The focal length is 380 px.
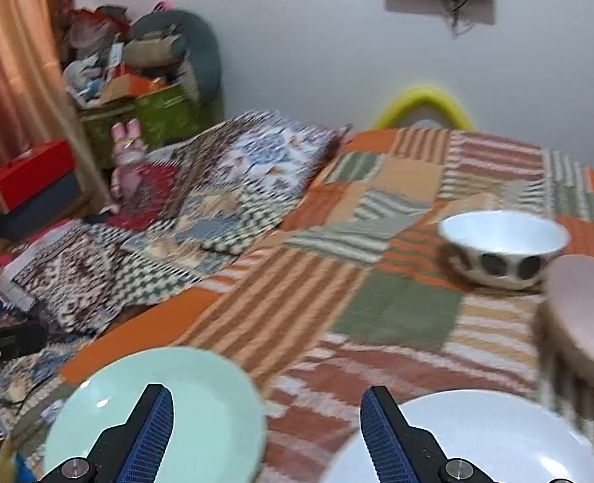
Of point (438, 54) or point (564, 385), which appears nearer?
point (564, 385)

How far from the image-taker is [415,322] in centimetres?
32.9

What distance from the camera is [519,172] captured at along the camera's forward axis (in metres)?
0.642

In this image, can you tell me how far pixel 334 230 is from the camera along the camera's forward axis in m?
0.498

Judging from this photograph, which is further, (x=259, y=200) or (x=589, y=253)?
(x=259, y=200)

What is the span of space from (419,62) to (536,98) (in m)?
0.473

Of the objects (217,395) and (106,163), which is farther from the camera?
(106,163)

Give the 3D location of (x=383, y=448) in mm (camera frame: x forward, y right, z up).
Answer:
(89, 24, -53)

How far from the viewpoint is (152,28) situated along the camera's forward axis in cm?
148.1

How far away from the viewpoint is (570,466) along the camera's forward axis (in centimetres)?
16.8

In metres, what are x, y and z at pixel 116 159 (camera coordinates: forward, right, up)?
(0.935, -0.474, 0.234)

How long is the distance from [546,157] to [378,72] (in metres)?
0.910

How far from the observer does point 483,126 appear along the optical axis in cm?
133.7

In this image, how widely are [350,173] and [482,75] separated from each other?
94.6 cm

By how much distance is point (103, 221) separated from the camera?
2.917 ft

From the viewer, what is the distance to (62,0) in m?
1.397

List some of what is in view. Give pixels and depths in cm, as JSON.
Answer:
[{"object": "white plate", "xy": [506, 438], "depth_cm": 20.1}, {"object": "green plate", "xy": [200, 429], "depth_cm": 25.6}]

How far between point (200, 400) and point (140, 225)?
2.135 feet
